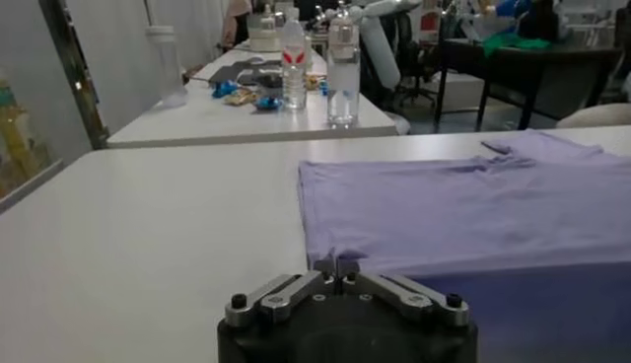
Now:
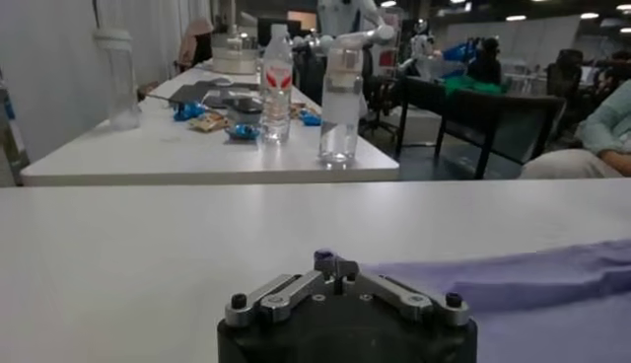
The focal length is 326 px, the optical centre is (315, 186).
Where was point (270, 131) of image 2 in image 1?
[290, 101]
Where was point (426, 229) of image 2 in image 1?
[397, 168]
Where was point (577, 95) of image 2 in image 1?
out of view
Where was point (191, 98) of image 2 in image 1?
[226, 78]
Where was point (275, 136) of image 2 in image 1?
[295, 105]
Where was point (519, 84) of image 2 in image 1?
[586, 35]
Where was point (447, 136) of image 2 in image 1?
[491, 100]
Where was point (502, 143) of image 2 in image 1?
[548, 103]
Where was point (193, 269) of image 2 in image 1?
[220, 194]
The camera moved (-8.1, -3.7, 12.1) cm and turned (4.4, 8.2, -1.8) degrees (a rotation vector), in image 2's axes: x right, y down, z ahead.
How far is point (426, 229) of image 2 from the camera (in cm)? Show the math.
Same point in image 1: (397, 168)
Lens distortion: small
Corrected for the turn = (397, 168) rotated by (-4.4, -8.2, 1.8) degrees = (349, 195)
Shift in x = 349 - 426 = -77 px
Pixels from centre = 349 - 315 = 34 px
Depth = (focal length * move right - pixels from centre * move ahead) / shift = (326 * (-8.1) - 34 * 12.1) / (-77) = (-2640.6 - 411.4) / (-77) = -3052 / (-77) = 39.6 cm
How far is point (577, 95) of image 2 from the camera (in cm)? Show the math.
Same point in image 1: out of view, so can't triangulate
Depth by eye ~ 346.3 cm
